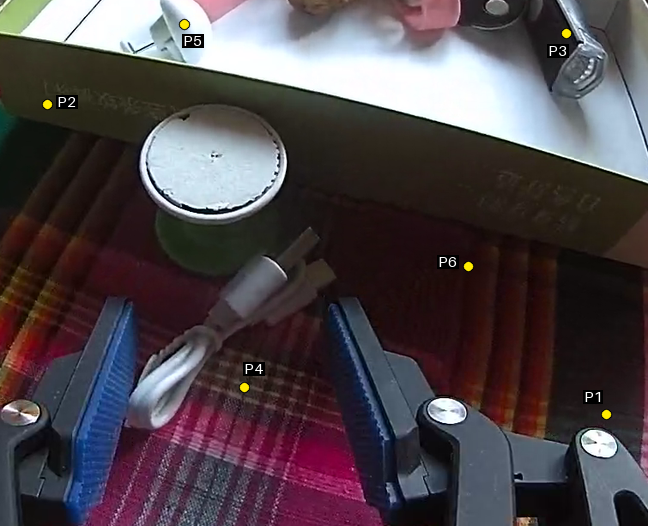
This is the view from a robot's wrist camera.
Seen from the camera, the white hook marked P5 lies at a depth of 15.0cm.
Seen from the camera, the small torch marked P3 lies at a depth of 17.9cm.
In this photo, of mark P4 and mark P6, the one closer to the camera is mark P4.
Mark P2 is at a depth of 13.9cm.
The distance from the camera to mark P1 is 13.3cm.
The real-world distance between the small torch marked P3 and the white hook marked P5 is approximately 14.6cm.
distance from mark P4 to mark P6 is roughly 7.2cm
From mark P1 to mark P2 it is 19.0cm.
